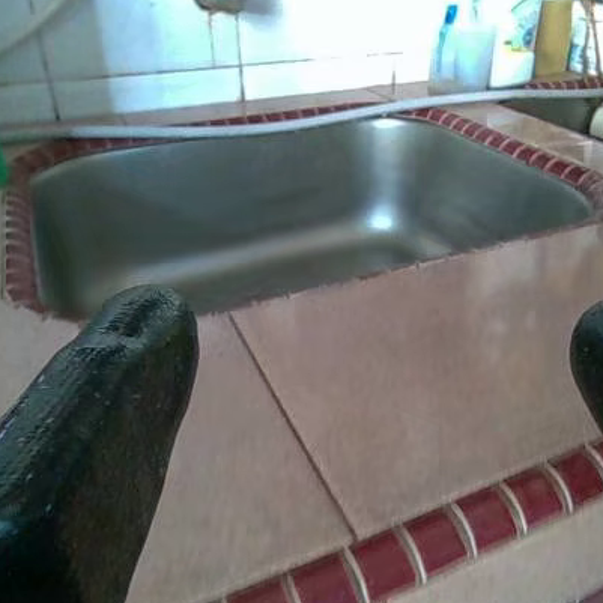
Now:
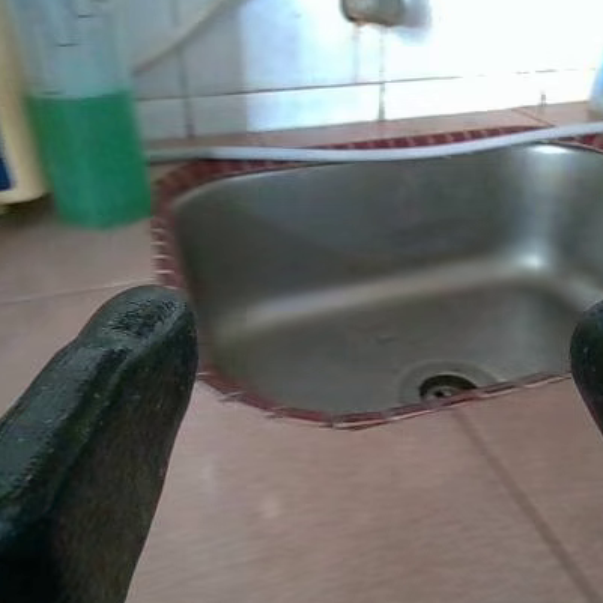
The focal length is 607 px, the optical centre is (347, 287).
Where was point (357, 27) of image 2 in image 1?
[210, 15]
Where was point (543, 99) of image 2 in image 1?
[394, 79]
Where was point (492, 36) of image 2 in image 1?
[340, 22]
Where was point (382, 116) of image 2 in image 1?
[243, 96]
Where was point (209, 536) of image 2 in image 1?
[11, 407]
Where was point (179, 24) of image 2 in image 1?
[35, 13]
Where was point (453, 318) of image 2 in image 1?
[313, 276]
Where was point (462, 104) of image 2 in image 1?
[318, 84]
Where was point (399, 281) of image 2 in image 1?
[264, 247]
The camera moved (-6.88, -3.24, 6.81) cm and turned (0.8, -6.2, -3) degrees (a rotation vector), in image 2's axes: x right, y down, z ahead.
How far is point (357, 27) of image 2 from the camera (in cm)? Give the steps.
Match in image 1: (210, 15)
Lens distortion: small
Without the rotation = (210, 15) rotated by (-0.8, 6.2, 3) degrees = (292, 25)
Parallax in x = 292 - 357 = -65 px
Pixels from centre = 292 - 347 = -55 px
Depth = (focal length × move right - pixels from centre × move ahead) / parallax = (607 × (-6.88) - (-55) × 6.81) / (-65) = (-4176.16 - (-374.55)) / (-65) = -3801.61 / (-65) = 58.5 cm
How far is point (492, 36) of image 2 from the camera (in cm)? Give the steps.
Match in image 1: (340, 22)
Lens distortion: small
Without the rotation = (340, 22) rotated by (-0.8, 6.2, 3) degrees = (419, 32)
Parallax in x = 419 - 492 = -73 px
Pixels from centre = 419 - 347 = 72 px
Depth = (focal length × move right - pixels from centre × move ahead) / parallax = (607 × (-6.88) - 72 × 6.81) / (-73) = (-4176.16 - 490.32) / (-73) = -4666.48 / (-73) = 63.9 cm
